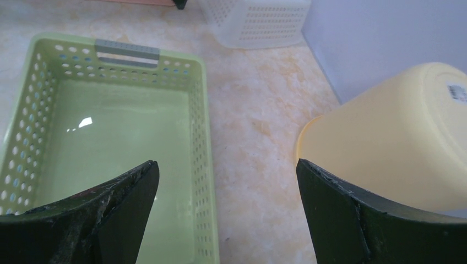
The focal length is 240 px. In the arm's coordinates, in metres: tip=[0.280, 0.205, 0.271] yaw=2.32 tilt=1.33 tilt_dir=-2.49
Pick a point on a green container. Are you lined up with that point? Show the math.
Green container: pixel (110, 113)
Where the gripper would land, going straight down: (167, 213)
Gap right in the image: about -0.109 m
Gap up in the image: about 0.147 m
Image right, in the arm's axes = (cos(yaw), sin(yaw)) = (cos(2.32), sin(2.32)) = (-0.681, 0.732)
Image up, in the arm's axes = (-sin(yaw), cos(yaw)) = (-0.732, -0.681)
Move = gap right * image right + gap up * image up = -0.109 * (-0.681, 0.732) + 0.147 * (-0.732, -0.681) = (-0.033, -0.180) m
Target = tip + move = (0.280, 0.205) + (-0.033, -0.180) = (0.247, 0.025) m
Distance to move = sqrt((-0.033)^2 + (-0.180)^2) = 0.183 m
Lined up (within 0.02 m)? 0.183 >= 0.02, so no
